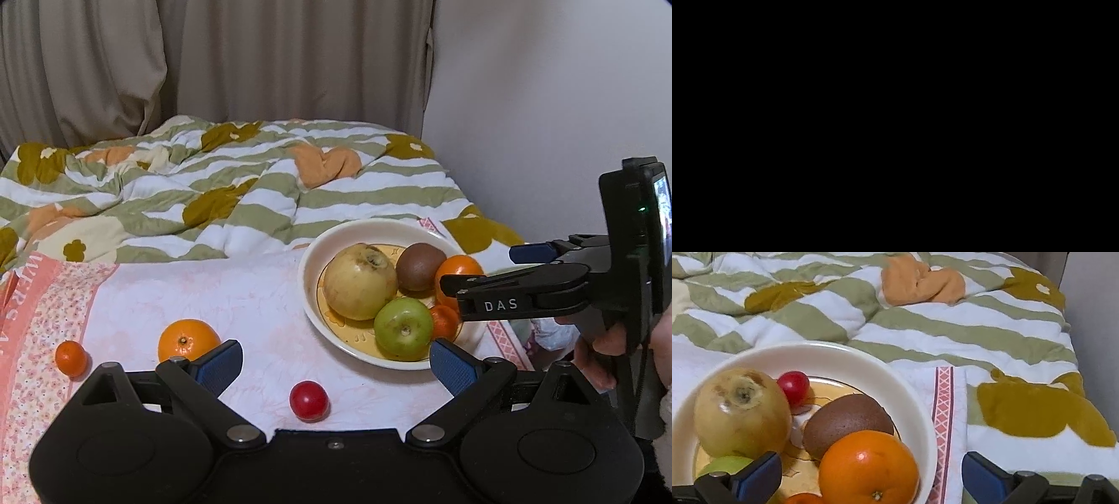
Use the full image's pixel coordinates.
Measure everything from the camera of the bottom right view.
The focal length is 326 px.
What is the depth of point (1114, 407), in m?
0.63
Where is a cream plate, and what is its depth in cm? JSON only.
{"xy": [921, 417], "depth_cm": 23.2}
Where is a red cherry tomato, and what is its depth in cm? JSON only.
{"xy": [794, 384], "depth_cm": 25.7}
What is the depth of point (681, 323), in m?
0.66
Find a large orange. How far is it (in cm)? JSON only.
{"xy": [868, 477], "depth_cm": 16.7}
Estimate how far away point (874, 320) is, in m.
0.71
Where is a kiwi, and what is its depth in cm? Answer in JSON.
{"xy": [848, 418], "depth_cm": 21.7}
